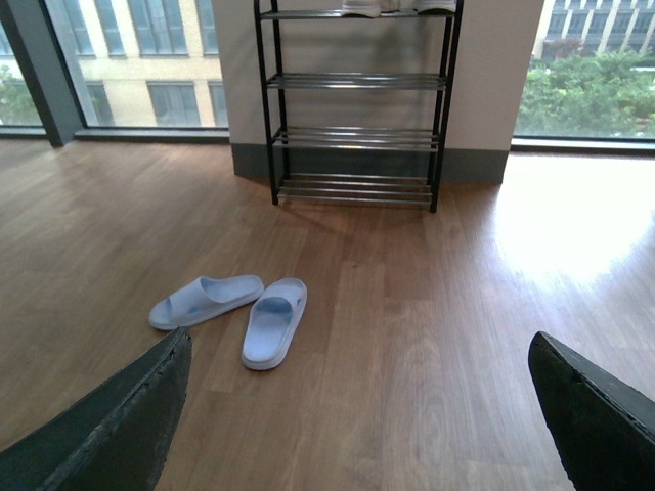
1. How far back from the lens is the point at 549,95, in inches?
Estimated at 59.6 in.
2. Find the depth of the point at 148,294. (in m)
Approximately 0.916 m.
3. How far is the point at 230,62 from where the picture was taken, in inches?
48.6 in or so.
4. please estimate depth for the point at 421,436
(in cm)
Roughly 62.8 cm.
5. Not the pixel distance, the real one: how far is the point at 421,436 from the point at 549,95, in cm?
I'd say 141.7 cm.
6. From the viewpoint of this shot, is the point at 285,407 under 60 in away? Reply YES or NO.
YES
